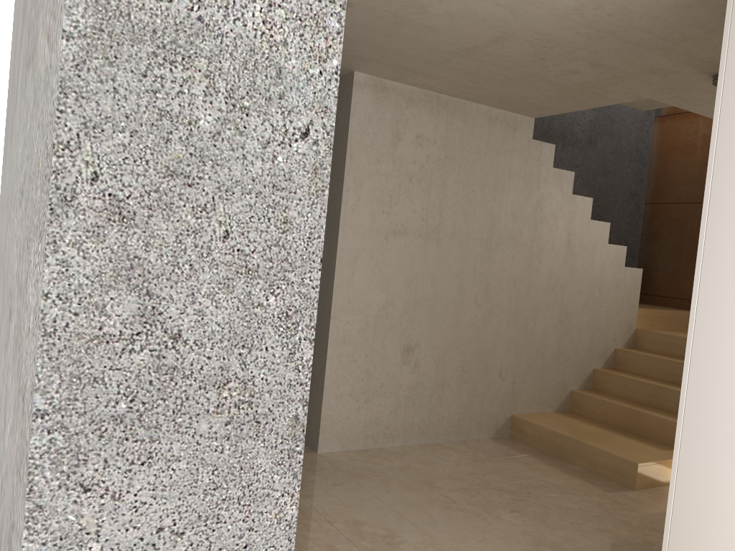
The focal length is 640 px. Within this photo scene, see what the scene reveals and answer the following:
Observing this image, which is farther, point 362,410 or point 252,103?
point 362,410

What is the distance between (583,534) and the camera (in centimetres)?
331

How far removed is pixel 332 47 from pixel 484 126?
171 inches

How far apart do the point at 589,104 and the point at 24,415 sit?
14.5 feet

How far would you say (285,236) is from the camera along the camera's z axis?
50cm

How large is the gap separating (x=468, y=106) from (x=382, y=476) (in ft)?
8.58

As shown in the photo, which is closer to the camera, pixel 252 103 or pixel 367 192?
pixel 252 103

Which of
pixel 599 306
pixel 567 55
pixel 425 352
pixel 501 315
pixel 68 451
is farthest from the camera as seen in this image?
pixel 599 306

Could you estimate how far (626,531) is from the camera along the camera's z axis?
3.41 meters

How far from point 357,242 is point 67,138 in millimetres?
3795

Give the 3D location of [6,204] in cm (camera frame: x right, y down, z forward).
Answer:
(-98, -19, 172)

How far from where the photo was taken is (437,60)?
3.70 m

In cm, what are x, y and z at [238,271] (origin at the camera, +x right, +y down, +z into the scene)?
(-10, 0, 48)

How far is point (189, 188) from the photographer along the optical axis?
0.46 meters

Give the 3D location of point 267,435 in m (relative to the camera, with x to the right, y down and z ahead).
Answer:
(-0.08, 0.13, 0.50)

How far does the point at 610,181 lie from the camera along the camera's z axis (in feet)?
21.6

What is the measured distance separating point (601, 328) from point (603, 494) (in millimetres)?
1890

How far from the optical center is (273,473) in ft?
1.67

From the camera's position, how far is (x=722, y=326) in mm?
2044

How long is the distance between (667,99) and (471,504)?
9.11ft

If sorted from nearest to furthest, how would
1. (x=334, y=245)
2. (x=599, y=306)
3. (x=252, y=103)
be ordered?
(x=252, y=103), (x=334, y=245), (x=599, y=306)

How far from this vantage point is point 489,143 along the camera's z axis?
4695 mm
